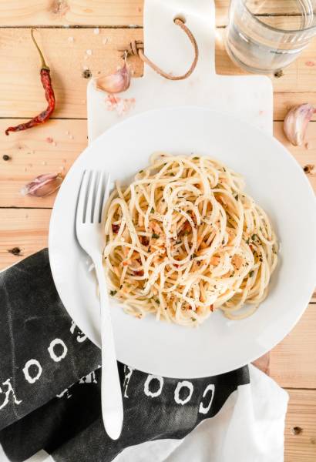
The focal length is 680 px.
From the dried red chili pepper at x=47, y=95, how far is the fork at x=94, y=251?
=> 5.2 in
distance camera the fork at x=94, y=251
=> 19.6 in
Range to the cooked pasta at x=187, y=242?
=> 20.0 in
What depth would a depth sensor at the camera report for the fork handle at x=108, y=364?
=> 18.4 in
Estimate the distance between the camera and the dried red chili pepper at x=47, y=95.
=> 21.0 in
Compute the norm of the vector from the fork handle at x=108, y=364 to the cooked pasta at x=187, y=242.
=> 4.2 in
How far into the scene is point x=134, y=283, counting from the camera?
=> 20.3 in
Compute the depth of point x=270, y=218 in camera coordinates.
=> 20.5 in
